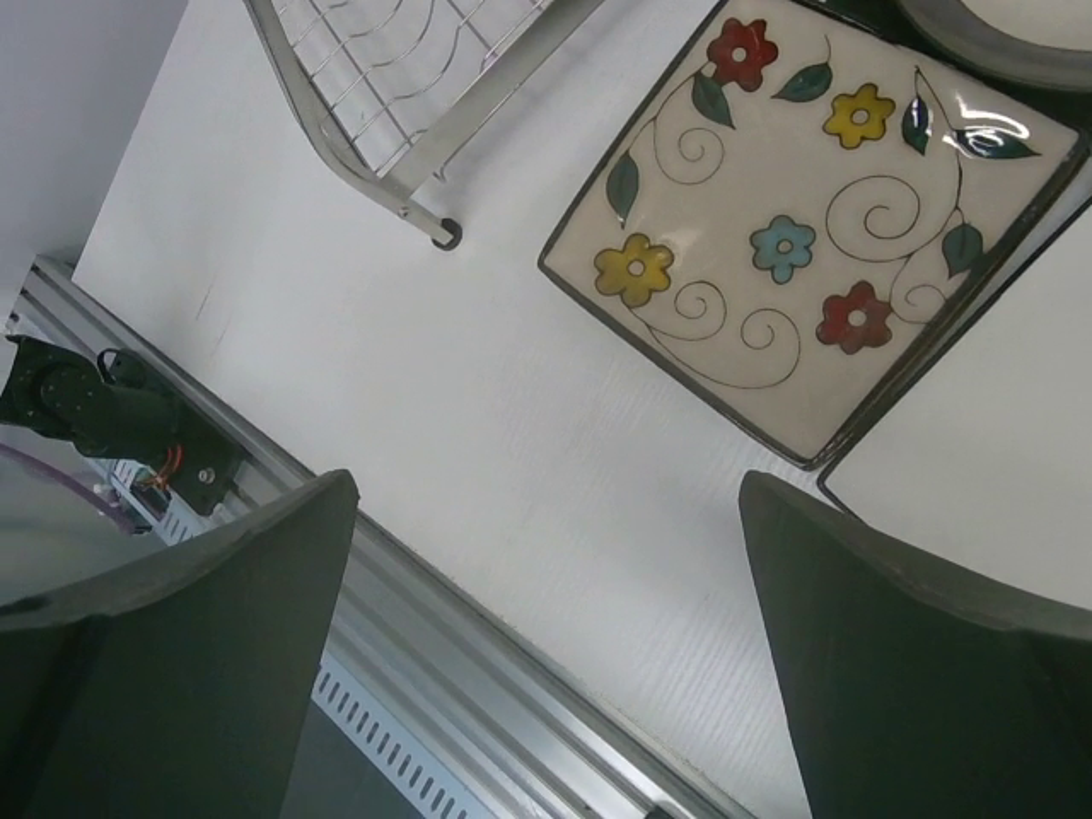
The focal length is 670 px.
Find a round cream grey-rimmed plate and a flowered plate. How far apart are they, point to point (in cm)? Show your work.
Round cream grey-rimmed plate: pixel (1033, 43), depth ≈ 32.0 cm
Flowered plate: pixel (813, 191), depth ≈ 36.9 cm
Difference across the image ≈ 10.4 cm
Depth difference = 36.9 − 32.0 = 4.9 cm
Straight-line distance = √(difference across the image² + depth difference²) = √(10.4² + 4.9²) = 11.5 cm
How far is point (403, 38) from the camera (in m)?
0.477
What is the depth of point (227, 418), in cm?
57.6
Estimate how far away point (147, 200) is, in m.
0.667
